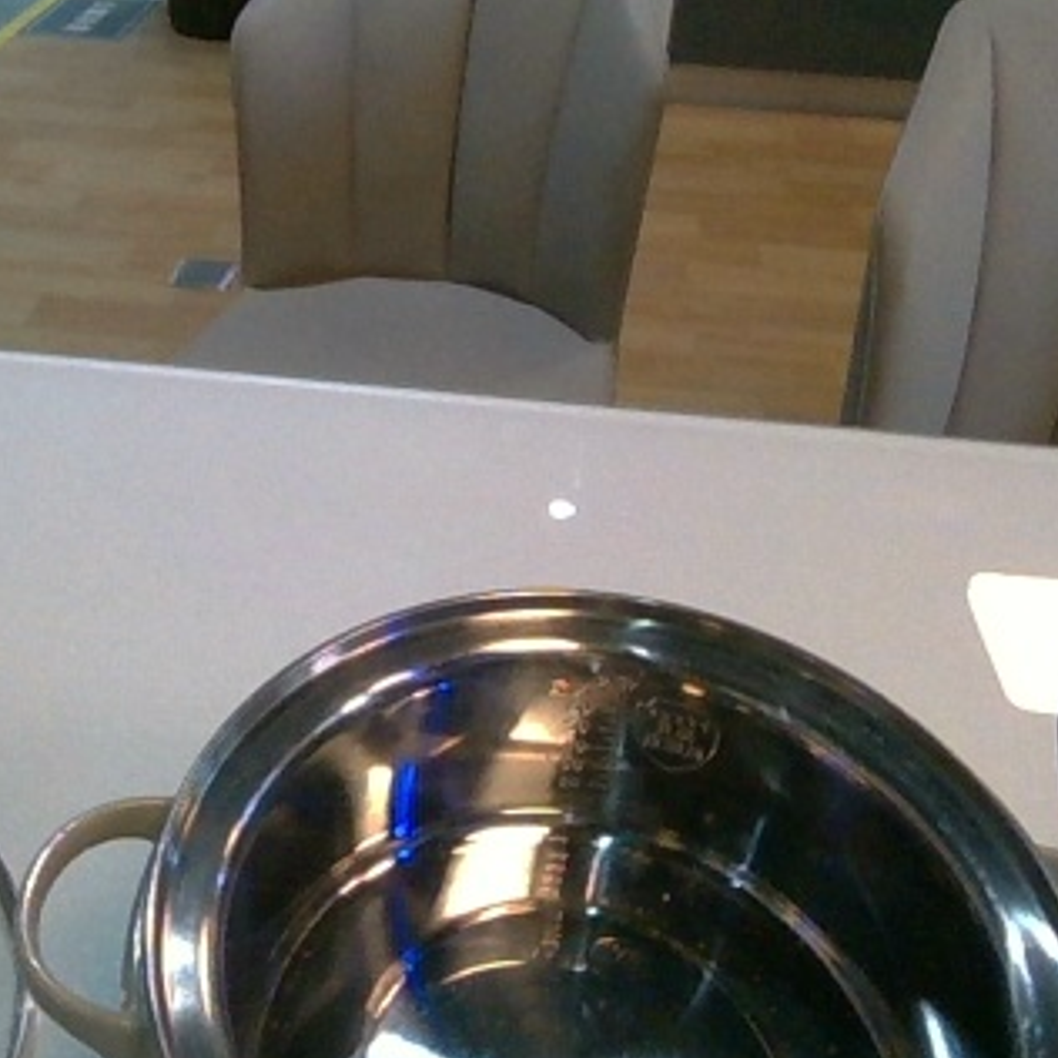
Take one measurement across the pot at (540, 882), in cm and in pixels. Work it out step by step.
Actual size ≈ 27.7 cm
Edges: (25, 880), (1053, 885)
Size in the image = √((1053 - 25)² + (885 - 880)²) = 1028 px
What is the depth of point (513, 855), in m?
0.43
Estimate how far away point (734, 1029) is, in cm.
40.8
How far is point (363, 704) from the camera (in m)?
0.40
